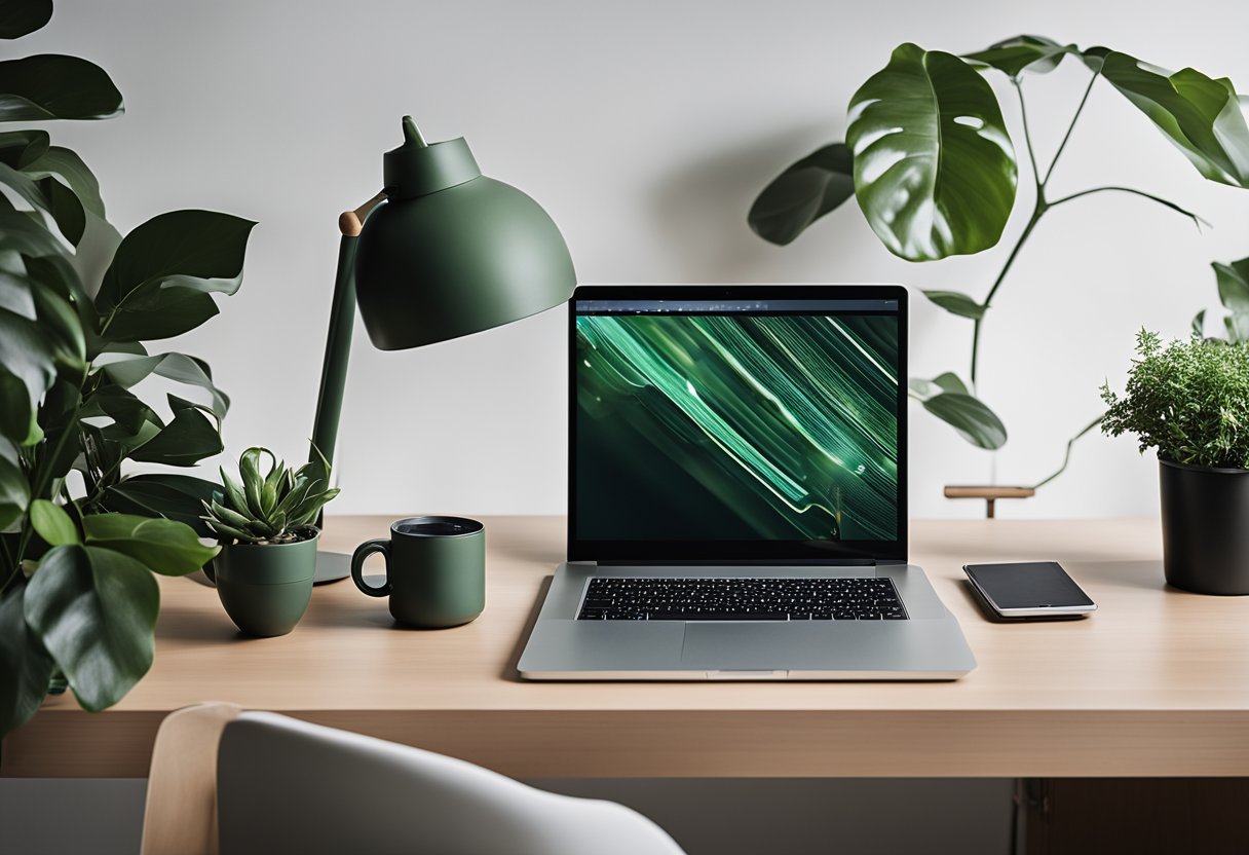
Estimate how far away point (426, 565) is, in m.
1.05
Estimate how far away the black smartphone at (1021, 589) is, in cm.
111.7
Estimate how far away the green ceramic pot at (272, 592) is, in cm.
101.6
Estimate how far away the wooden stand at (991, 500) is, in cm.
150.8
